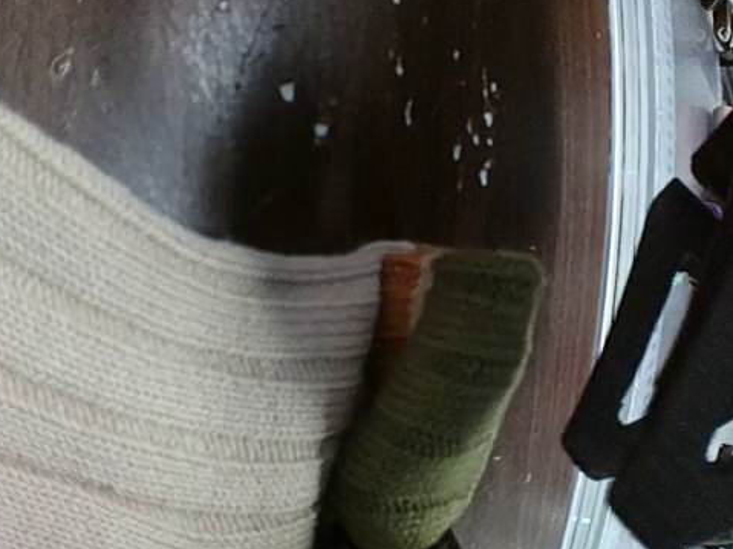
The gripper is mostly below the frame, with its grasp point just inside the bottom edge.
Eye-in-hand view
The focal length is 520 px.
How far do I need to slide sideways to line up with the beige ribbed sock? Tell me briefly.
Maybe 0.03 m to the left.
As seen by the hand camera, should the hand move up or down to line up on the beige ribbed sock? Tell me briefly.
Up, toward the beige ribbed sock.
